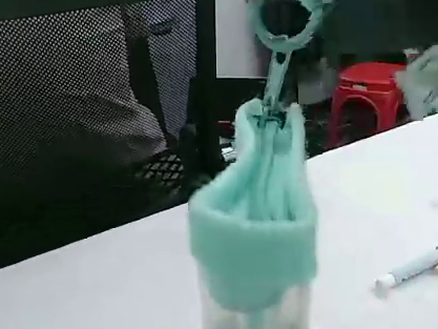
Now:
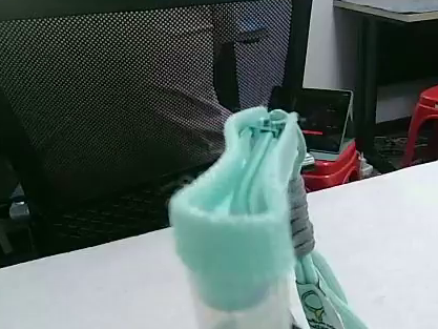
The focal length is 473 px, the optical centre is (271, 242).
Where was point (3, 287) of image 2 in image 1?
out of view
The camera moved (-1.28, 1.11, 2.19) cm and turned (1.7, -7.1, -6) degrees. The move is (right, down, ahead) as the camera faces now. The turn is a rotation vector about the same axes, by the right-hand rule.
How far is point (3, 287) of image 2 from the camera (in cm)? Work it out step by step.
Match in image 1: out of view, so can't triangulate
Depth by eye: about 44.7 cm
